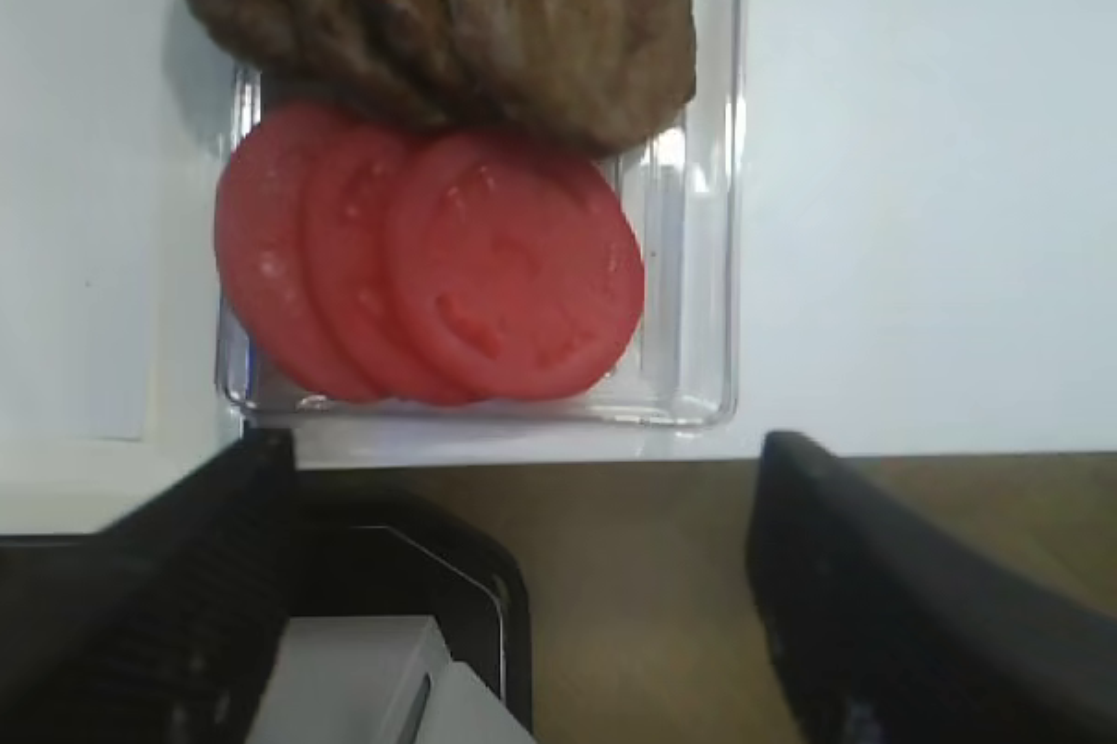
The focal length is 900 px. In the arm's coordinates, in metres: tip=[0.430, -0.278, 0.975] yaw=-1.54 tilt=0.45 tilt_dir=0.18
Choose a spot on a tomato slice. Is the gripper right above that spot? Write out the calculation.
Tomato slice: pixel (516, 266)
Spot straight below the gripper: (559, 427)
Gap right in the picture: about -0.012 m
Gap up in the picture: about 0.045 m
Picture right, in the arm's axes = (cos(yaw), sin(yaw)) = (cos(-1.54), sin(-1.54)) = (0.031, -1.000)
Picture up, in the arm's axes = (-sin(yaw), cos(yaw)) = (1.000, 0.031)
Move = gap right * picture right + gap up * picture up = -0.012 * (0.031, -1.000) + 0.045 * (1.000, 0.031) = (0.045, 0.013) m
Goal = tip + move = (0.430, -0.278) + (0.045, 0.013) = (0.475, -0.265) m
Distance to move = sqrt(0.045^2 + 0.013^2) = 0.047 m
Lined up (within 0.02 m)? 0.047 >= 0.02, so no
